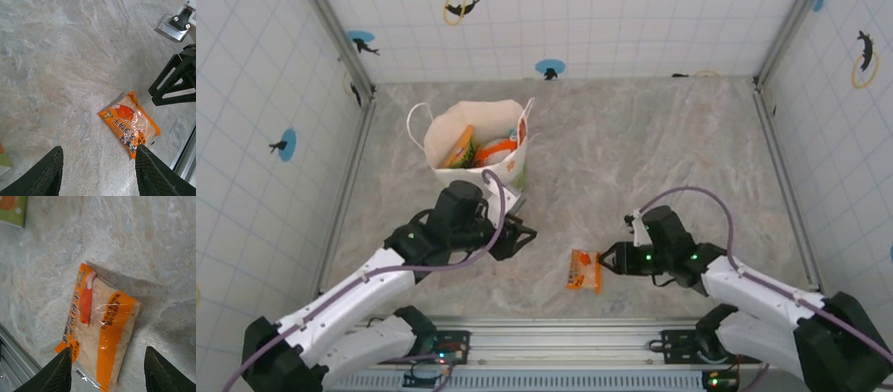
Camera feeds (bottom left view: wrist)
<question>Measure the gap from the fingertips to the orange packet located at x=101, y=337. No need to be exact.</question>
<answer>1in.</answer>
